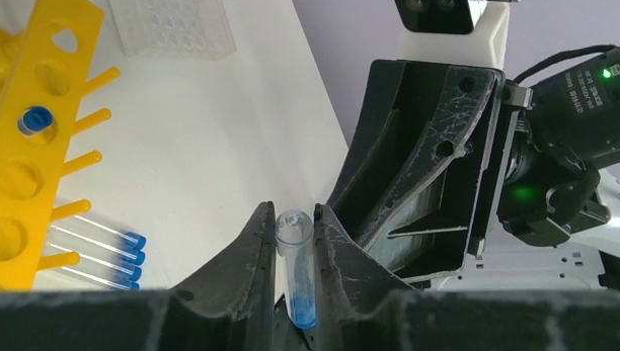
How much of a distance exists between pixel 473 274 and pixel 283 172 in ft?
0.90

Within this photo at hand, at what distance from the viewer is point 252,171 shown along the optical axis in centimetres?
54.7

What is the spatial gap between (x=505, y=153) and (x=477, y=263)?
0.33 meters

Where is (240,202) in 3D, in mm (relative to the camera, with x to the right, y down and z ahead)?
(-82, 32, 513)

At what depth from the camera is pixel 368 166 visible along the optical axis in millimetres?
212

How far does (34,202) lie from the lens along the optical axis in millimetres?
226

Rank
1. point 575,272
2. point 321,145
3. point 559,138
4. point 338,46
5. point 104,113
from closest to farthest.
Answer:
point 559,138 < point 104,113 < point 575,272 < point 321,145 < point 338,46

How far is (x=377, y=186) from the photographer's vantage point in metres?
0.21

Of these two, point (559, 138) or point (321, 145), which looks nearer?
point (559, 138)

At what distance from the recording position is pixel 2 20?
0.32m

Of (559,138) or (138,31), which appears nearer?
(559,138)

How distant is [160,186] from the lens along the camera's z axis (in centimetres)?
41.4

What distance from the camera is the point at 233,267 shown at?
0.09 meters

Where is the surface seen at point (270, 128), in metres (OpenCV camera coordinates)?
(-0.055, -0.065, 0.605)

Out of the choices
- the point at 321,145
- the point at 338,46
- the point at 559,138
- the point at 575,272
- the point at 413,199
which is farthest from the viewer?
the point at 338,46

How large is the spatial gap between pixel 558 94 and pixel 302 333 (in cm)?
41.4

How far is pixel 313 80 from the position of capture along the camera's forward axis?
29.71 inches

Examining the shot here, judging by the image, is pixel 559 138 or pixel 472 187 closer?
pixel 472 187

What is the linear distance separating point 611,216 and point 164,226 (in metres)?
0.38

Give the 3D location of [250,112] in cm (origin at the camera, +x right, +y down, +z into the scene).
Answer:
(-7.9, -8.3, 57.2)

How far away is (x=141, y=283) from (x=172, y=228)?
62 mm

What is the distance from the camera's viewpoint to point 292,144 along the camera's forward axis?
64.4 cm

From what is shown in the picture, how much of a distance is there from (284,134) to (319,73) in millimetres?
204
